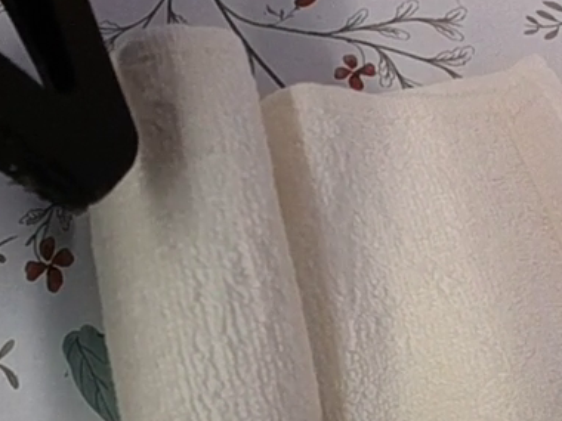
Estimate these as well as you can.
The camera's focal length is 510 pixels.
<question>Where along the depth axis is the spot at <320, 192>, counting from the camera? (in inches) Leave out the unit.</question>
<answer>4.9</answer>
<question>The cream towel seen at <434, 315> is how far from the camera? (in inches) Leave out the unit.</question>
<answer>4.4</answer>
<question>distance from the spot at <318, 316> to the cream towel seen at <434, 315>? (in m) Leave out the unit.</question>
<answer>0.027</answer>
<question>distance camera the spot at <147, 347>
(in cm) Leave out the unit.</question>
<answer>9.3</answer>
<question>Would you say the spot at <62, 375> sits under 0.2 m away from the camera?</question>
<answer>Yes.</answer>
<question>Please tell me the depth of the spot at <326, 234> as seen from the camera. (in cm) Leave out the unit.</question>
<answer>12.0</answer>
